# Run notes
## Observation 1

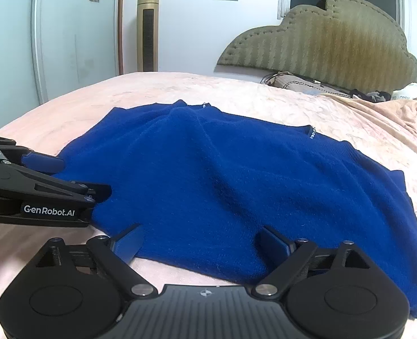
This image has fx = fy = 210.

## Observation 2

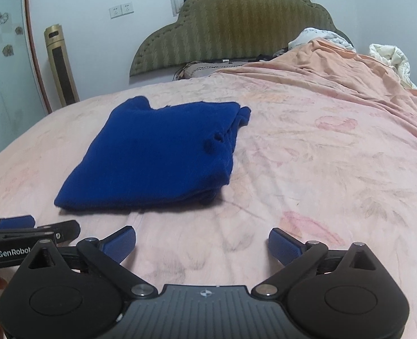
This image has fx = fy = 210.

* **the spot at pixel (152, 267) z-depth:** 14.5 cm
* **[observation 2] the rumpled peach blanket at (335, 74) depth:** 53.0 cm
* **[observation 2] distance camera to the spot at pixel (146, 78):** 142.5 cm
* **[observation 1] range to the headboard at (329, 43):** 109.5 cm
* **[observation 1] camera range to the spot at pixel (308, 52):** 117.1 cm
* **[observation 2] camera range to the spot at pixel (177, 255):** 15.4 cm
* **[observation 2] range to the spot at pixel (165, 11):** 119.4 cm
